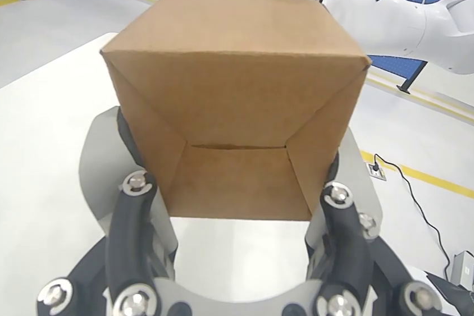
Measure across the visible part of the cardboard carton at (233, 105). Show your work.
Physical size ≈ 8.2 cm
Endpoints: (119, 102), (352, 110)
Size in the image = √((352 - 119)² + (110 - 102)²) = 233 px
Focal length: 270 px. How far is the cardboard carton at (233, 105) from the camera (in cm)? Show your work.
Depth = focal length · physical size / size in the image = 270 · 8.2 / 233 = 9.5 cm
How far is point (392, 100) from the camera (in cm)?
275.2
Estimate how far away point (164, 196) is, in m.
0.120
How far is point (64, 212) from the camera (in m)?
0.284
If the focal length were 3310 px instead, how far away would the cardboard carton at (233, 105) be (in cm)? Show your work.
Depth = focal length · physical size / size in the image = 3310 · 8.2 / 233 = 116.5 cm
